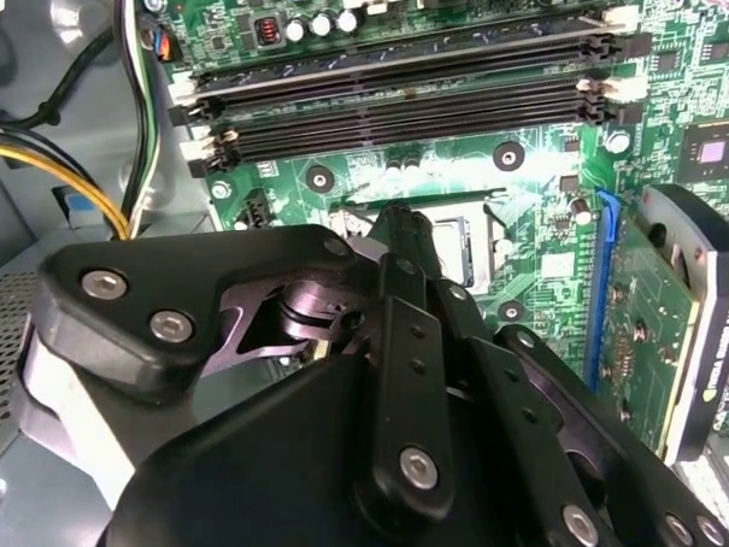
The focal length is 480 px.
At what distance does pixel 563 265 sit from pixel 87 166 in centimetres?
21.8

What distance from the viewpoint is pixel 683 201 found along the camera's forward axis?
0.14m

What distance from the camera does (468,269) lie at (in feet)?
0.68

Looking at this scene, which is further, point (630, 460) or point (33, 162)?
point (33, 162)

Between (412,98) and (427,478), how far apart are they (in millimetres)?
142

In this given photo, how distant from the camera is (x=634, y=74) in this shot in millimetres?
160

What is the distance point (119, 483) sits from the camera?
2.56 inches

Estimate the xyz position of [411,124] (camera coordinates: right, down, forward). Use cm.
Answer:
(1.7, -5.5, 17.6)

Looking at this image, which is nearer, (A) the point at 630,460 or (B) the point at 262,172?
(A) the point at 630,460

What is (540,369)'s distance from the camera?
112 millimetres

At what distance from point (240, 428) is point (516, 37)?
0.13 m

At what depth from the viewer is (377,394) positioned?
0.244ft

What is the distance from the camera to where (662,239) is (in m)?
0.15

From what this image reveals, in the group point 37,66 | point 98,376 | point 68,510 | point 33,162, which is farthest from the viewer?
point 37,66

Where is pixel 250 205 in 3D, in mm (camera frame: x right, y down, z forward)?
(-48, -28, 198)

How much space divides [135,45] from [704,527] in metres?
0.21

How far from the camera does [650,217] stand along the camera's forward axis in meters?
0.16

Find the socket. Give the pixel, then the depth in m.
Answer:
(457, 246), 0.201 m

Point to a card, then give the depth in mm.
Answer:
(668, 329), 141 mm
